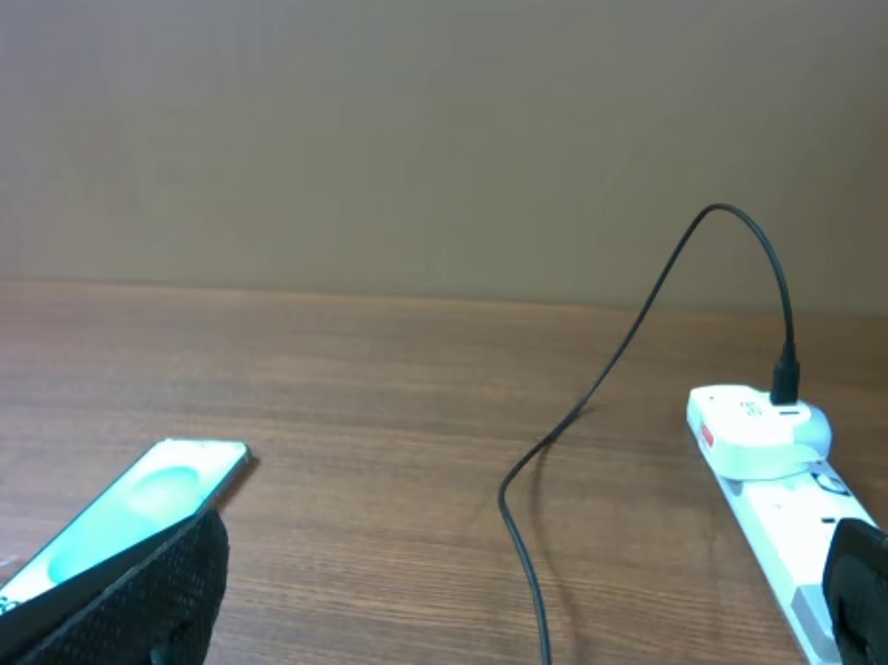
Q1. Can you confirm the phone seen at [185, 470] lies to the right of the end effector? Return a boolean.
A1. false

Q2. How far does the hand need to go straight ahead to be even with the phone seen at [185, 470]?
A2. around 24.1 cm

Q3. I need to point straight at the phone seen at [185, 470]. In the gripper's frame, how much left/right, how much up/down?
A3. 21.7 cm left, then 17.8 cm down

